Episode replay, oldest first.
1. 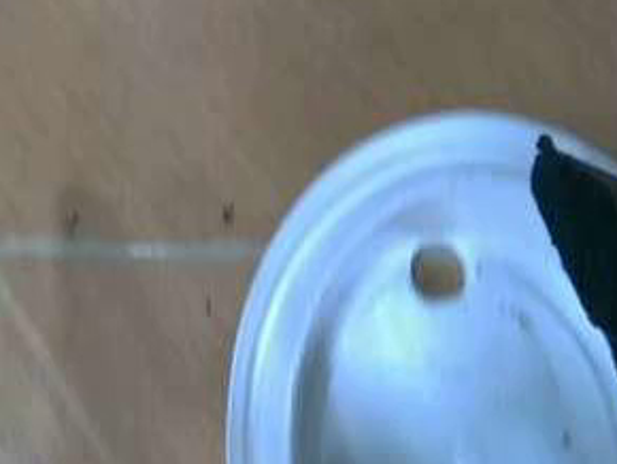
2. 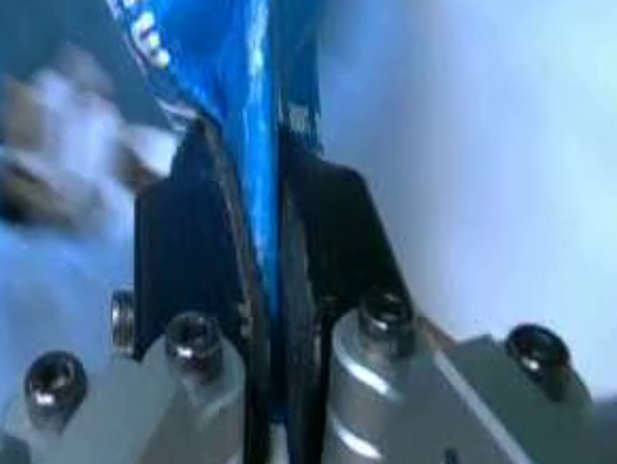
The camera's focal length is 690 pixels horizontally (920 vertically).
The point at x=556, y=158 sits 49.8 cm from the camera.
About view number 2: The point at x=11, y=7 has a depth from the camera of 36.9 cm.
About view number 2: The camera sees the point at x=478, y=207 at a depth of 54.5 cm.
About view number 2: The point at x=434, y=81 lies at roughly 51.1 cm from the camera.
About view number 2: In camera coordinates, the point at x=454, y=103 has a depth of 51.0 cm.
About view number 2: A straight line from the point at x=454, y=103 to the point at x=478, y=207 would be 6.8 cm long.
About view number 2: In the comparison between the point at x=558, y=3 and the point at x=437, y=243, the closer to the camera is the point at x=558, y=3.
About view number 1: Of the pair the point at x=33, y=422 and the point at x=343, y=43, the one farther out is the point at x=343, y=43.
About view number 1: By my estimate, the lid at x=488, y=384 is 14.3 cm from the camera.
